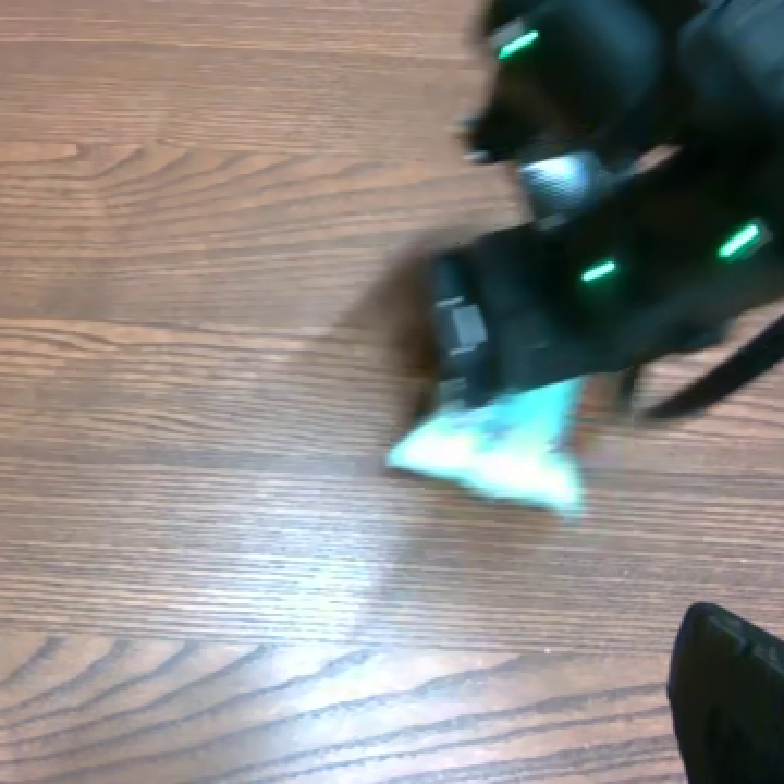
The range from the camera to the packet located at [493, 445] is 0.333 meters.
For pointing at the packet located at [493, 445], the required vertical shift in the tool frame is down.
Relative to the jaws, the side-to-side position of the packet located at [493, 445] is 0.097 meters right.
